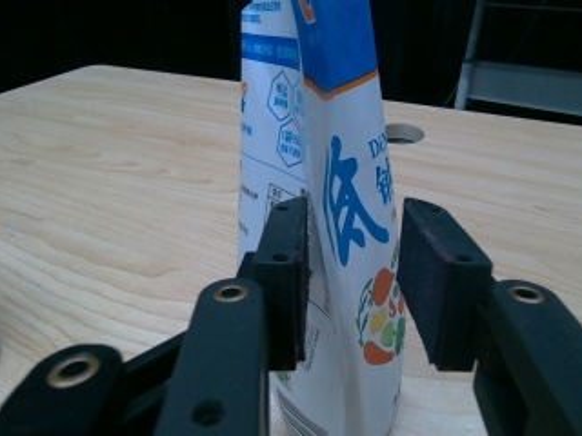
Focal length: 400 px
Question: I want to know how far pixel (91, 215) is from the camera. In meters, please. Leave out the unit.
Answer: 0.315

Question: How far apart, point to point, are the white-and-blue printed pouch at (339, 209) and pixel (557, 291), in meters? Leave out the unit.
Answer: 0.189

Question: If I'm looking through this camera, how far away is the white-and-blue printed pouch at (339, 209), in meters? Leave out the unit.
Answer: 0.095

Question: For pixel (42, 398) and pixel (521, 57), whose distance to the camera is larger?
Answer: pixel (521, 57)

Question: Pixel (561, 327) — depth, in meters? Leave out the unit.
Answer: 0.058

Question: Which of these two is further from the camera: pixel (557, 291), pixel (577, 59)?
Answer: pixel (577, 59)

